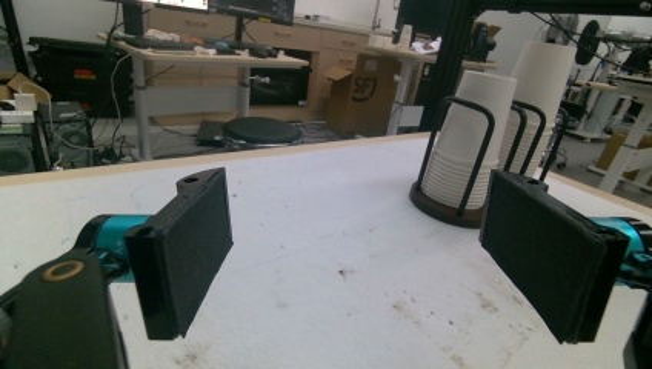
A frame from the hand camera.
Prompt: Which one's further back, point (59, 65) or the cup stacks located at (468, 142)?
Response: point (59, 65)

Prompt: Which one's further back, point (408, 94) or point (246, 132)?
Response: point (408, 94)

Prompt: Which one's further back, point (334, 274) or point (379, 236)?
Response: point (379, 236)

